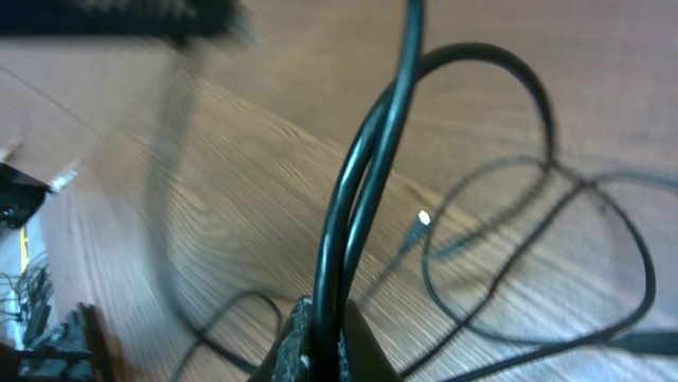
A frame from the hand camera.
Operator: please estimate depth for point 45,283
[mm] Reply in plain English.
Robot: About 566 millimetres.
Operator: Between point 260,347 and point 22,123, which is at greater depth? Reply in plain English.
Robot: Point 22,123 lies farther out.
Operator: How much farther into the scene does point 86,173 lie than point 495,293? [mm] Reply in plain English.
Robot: Close to 463 millimetres.
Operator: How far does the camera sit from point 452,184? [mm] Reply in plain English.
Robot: Looks like 319 millimetres.
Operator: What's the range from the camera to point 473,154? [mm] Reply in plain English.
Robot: 326 millimetres from the camera.
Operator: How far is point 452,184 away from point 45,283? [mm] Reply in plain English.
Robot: The distance is about 662 millimetres.
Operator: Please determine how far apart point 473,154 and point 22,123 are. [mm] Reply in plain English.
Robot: Estimated: 818 millimetres.
